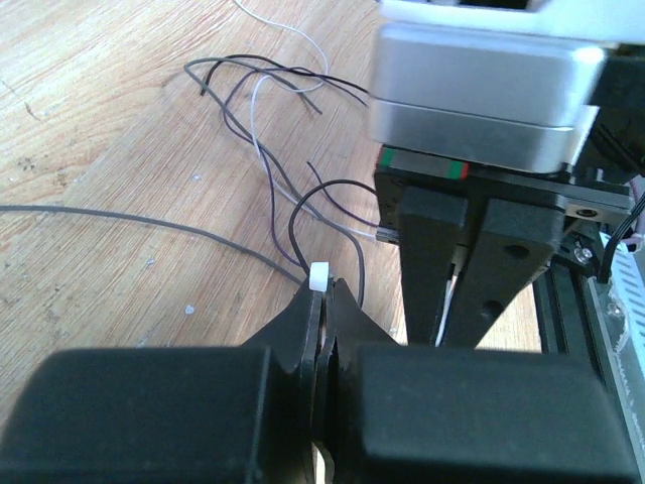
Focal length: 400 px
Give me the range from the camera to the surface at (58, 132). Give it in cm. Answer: 23.9
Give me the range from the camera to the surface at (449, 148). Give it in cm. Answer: 8.0
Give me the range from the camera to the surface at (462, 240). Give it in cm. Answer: 13.3
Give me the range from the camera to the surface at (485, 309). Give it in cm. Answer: 14.7
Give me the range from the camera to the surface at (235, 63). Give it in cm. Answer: 33.9
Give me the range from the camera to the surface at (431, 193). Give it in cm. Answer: 12.7
